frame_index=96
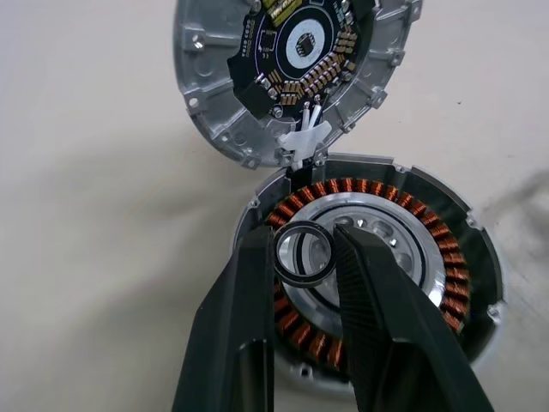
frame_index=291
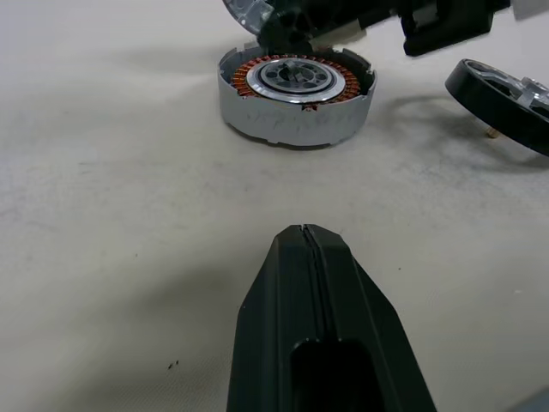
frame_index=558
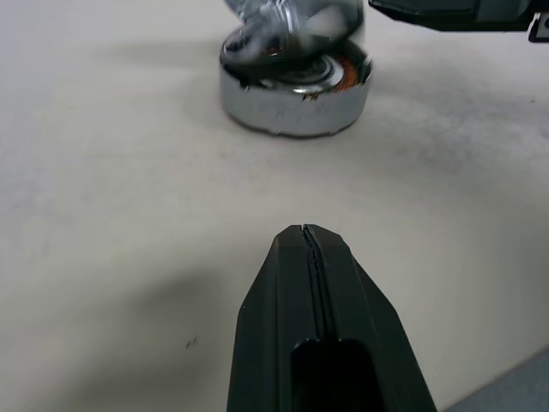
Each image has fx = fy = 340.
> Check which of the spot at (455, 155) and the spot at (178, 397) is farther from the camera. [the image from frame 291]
the spot at (455, 155)
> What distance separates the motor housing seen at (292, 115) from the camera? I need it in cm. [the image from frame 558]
18.2 cm
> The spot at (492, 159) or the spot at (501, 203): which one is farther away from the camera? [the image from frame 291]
the spot at (492, 159)
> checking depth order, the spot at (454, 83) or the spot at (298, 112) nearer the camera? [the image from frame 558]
the spot at (298, 112)
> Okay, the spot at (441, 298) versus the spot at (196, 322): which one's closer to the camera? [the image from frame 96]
the spot at (196, 322)
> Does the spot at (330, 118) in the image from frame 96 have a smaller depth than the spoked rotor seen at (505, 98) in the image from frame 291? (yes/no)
yes
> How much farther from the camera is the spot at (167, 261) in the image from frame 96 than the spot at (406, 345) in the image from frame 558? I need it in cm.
8.7 cm
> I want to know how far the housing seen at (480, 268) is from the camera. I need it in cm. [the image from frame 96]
11.8 cm
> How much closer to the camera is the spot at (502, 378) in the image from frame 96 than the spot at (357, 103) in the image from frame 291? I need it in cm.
5.9 cm
